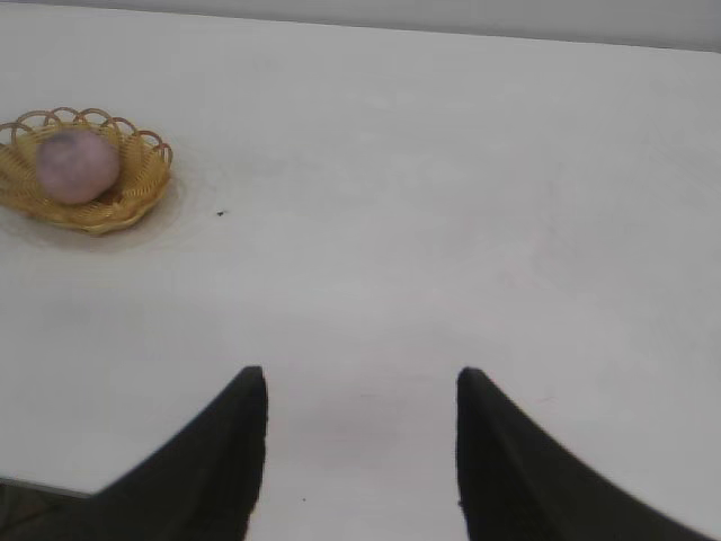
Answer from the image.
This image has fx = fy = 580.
- What depth does the camera see the spot at pixel column 246, row 310 at (centimetres)? Answer in a sentence.
- The depth at the spot at pixel column 246, row 310 is 40.9 centimeters.
- The spot at pixel column 544, row 147 and the spot at pixel column 184, row 370: which of them is farther from the lens? Answer in a sentence.
- Between the spot at pixel column 544, row 147 and the spot at pixel column 184, row 370, the one lying at greater depth is the spot at pixel column 544, row 147.
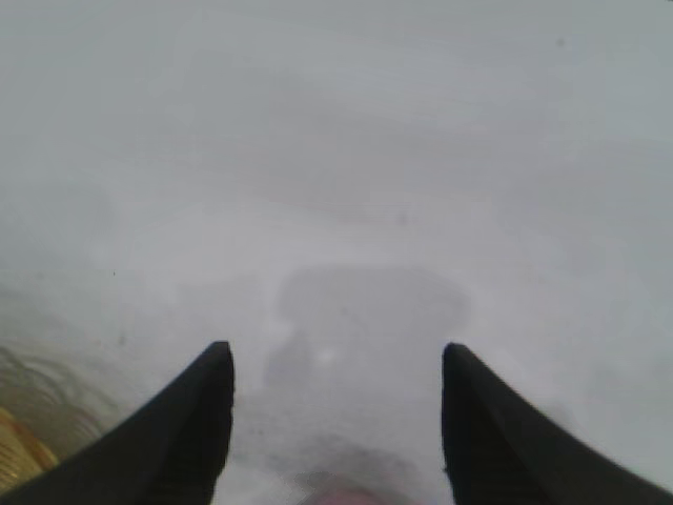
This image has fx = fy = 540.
- What depth does the camera see the spot at pixel column 111, row 350 at (centimetres)? Answer in a sentence.
- The depth at the spot at pixel column 111, row 350 is 24.4 centimeters.
